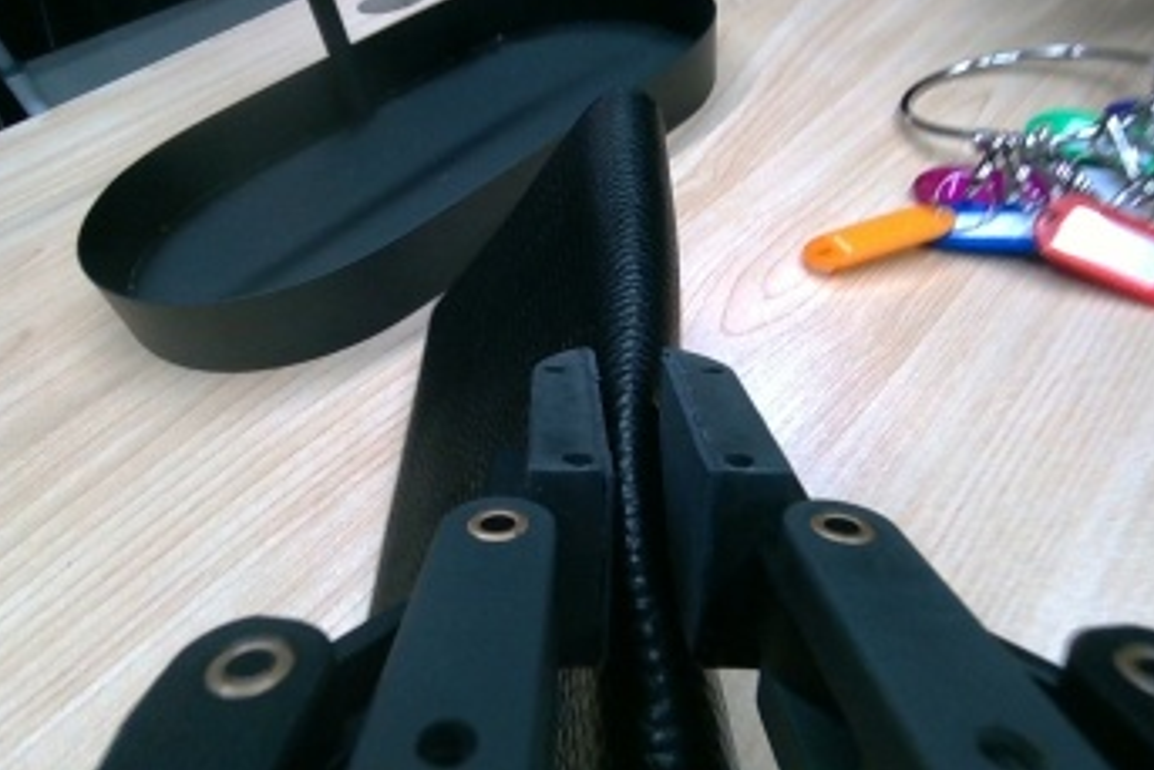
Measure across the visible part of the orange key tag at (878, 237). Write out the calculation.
Physical size ≈ 4.9 cm
Edges: (804, 262), (954, 212)
Size in pixels = √((954 - 804)² + (262 - 212)²) = 158 px
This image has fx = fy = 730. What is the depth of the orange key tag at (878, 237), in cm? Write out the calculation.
Distance = focal length · physical size / size in pixels = 730 · 4.9 / 158 = 22.6 cm
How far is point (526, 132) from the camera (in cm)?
33.7
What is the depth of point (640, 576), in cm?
9.0
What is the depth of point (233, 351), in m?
0.241
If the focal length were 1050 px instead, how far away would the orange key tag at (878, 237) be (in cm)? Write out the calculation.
Distance = focal length · physical size / size in pixels = 1050 · 4.9 / 158 = 32.6 cm
